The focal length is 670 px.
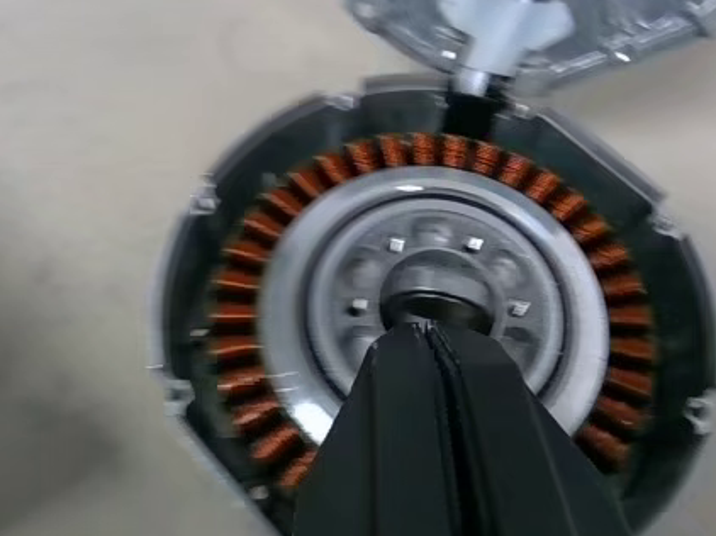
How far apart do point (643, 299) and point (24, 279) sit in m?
0.124

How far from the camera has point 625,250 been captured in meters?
0.123

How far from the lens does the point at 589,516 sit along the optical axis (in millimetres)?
61

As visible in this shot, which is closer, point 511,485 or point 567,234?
point 511,485

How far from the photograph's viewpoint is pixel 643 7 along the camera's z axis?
0.121 m

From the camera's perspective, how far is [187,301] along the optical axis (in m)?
0.112

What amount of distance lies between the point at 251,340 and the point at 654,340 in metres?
0.069

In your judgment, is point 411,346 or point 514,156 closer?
point 411,346

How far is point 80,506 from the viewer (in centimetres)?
12.1

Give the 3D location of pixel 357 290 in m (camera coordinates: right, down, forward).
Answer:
(0.000, 0.004, 0.118)

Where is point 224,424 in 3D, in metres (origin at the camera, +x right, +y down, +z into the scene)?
(-0.021, 0.025, 0.106)

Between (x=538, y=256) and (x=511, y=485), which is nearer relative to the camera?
(x=511, y=485)

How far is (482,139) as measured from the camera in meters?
0.136

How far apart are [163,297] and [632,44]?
96mm

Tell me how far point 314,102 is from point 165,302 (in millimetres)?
49

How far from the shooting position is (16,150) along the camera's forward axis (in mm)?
155

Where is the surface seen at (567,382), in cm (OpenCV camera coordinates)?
(3.5, 1.9, 11.3)

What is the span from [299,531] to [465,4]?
0.099m

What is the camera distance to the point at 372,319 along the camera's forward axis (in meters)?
0.116

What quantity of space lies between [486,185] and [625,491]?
0.058 meters

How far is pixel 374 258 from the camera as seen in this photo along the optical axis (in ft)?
0.395
